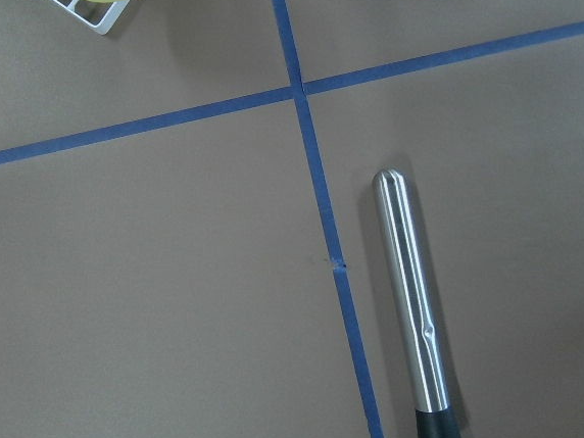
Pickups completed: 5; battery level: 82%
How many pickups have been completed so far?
5 pickups have been completed so far.
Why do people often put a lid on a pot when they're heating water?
A lid traps heat and steam, so the water boils sooner.
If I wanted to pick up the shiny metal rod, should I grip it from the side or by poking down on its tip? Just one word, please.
Side
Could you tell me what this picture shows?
A shiny metal rod with a black end lies on a grey surface marked with crossing blue lines, and the corner of a white item with something yellow peeks in at the top left.
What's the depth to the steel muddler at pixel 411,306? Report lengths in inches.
13.6 inches
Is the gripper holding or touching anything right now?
No gripper fingers are visible, and nothing in view appears to be held.
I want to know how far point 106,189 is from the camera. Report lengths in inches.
14.2 inches
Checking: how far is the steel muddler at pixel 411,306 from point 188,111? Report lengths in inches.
8.7 inches
